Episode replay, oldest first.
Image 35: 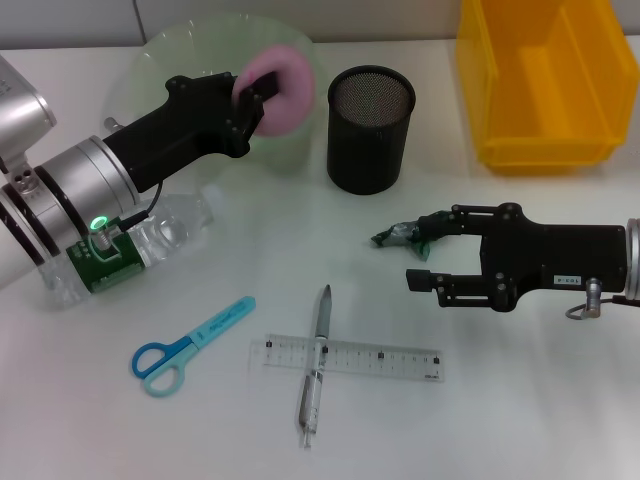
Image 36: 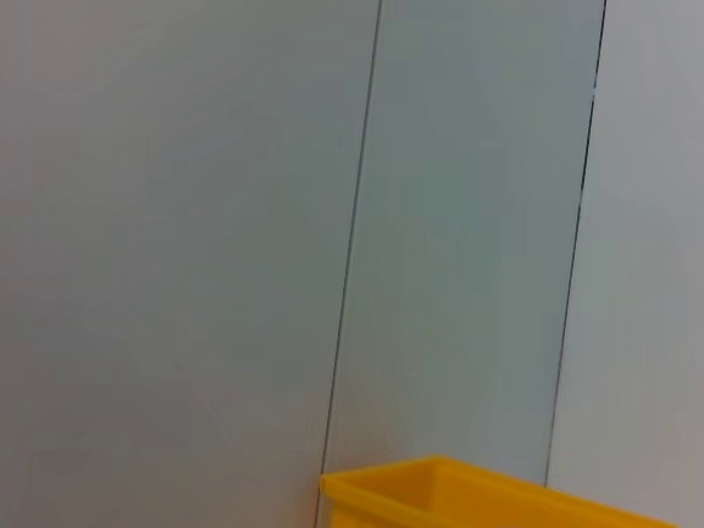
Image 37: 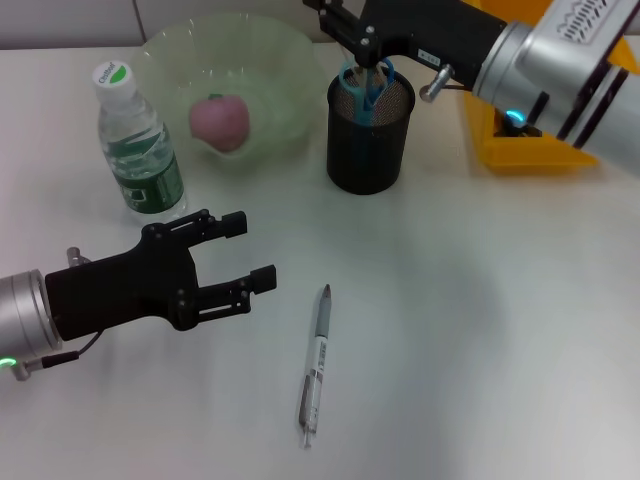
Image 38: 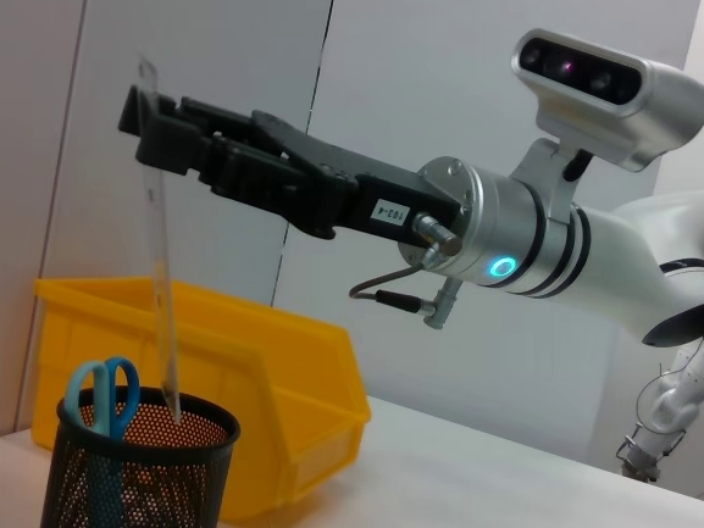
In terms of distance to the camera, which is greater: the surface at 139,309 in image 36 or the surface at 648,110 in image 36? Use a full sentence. For the surface at 139,309 in image 36 versus the surface at 648,110 in image 36, the deeper object is the surface at 648,110 in image 36.
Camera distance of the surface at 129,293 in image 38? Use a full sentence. From where the picture was taken, the surface at 129,293 in image 38 is about 0.599 m away.
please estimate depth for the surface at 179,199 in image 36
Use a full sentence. The camera is separated from the surface at 179,199 in image 36 by 0.397 m.
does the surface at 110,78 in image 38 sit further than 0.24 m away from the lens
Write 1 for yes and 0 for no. 1
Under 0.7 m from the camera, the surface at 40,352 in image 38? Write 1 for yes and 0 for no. 1
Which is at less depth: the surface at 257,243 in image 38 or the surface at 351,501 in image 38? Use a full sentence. Looking at the surface at 257,243 in image 38 and the surface at 351,501 in image 38, the camera sits closer to the surface at 351,501 in image 38.
